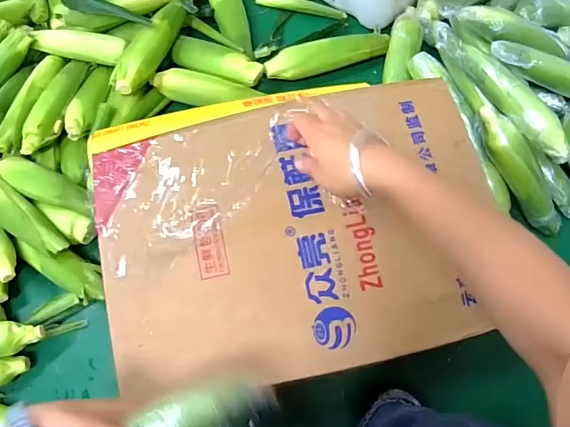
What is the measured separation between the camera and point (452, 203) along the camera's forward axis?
35.0cm

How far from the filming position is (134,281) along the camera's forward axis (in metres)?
0.450

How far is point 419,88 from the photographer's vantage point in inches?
20.36

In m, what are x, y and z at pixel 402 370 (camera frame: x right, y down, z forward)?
(0.170, 0.217, 0.609)

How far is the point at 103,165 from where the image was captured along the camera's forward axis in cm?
49.7

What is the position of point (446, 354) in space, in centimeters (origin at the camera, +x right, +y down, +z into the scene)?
(23.7, 19.6, 61.2)

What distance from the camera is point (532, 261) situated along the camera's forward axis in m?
0.295

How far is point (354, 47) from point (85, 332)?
634 millimetres

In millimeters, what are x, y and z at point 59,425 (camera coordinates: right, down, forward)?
(-175, 162, 299)

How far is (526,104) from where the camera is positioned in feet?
1.874

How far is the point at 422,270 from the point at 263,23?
585 mm

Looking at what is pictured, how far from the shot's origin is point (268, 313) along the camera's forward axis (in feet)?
1.430

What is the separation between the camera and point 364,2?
0.742 metres

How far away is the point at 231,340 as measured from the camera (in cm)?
42.9
